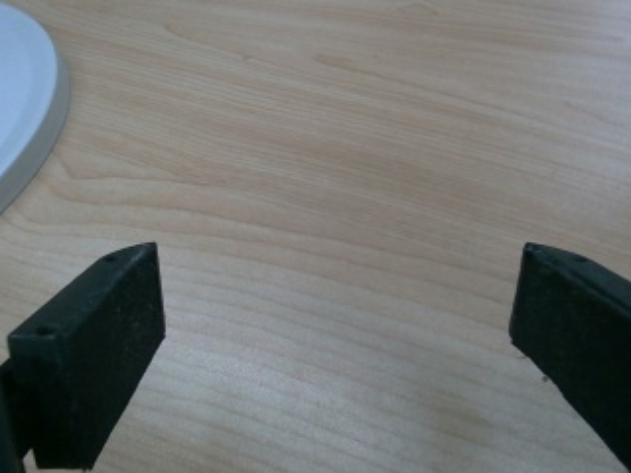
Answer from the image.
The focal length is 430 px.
Operator: camera distance: the spot at column 503, row 168 less than the spot at column 353, row 403?
a: Yes
b: No
Robot: b
Operator: How far back from the lens is the spot at column 405, row 52?
a: 13.2in
b: 8.6in
Robot: b
Operator: Between the spot at column 140, row 172 and the spot at column 241, row 28, which is further from where the shot was taken?
a: the spot at column 140, row 172
b: the spot at column 241, row 28
Robot: b
Operator: I want to know how far the spot at column 298, row 251 is from the camera.
a: 8.8in
b: 6.2in
c: 12.5in
Robot: b
Operator: What is the distance between the camera and the spot at column 137, row 99?
a: 8.1in
b: 2.2in
c: 4.2in
d: 1.1in
Robot: a
Operator: Any idea how far the spot at column 353, row 403 is from the spot at column 140, row 172?
a: 18.1in
b: 5.0in
c: 9.5in
Robot: b
